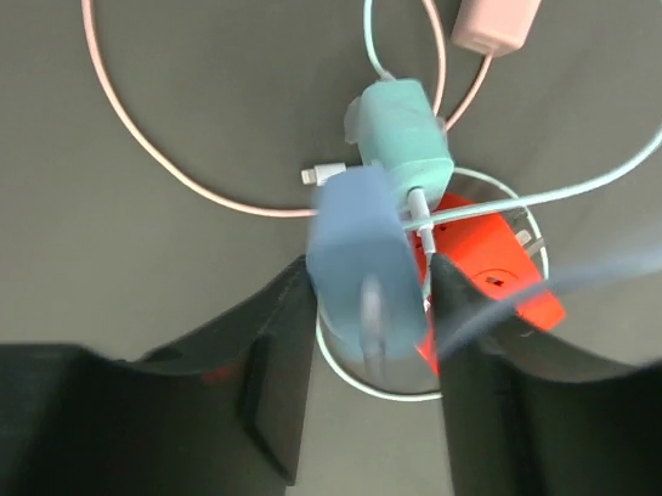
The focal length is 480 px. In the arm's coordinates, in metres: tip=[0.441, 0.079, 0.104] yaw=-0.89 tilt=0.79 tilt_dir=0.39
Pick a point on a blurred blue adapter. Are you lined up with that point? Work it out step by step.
Blurred blue adapter: pixel (357, 253)
Going straight down, the gripper lands at: (372, 266)
Error right in the picture ≈ -0.011 m
Error up in the picture ≈ 0.010 m
Picture right, in the arm's axes = (cos(yaw), sin(yaw)) = (cos(-0.89), sin(-0.89)) = (0.629, -0.777)
Picture up, in the arm's axes = (-sin(yaw), cos(yaw)) = (0.777, 0.629)
Move = error right · picture right + error up · picture up = -0.011 · (0.629, -0.777) + 0.010 · (0.777, 0.629) = (0.001, 0.015) m
Target = tip + move = (0.441, 0.079) + (0.001, 0.015) = (0.442, 0.094) m
Length of the move = √(0.001² + 0.015²) = 0.015 m
Lined up (within 0.02 m)? 0.015 < 0.02, so yes
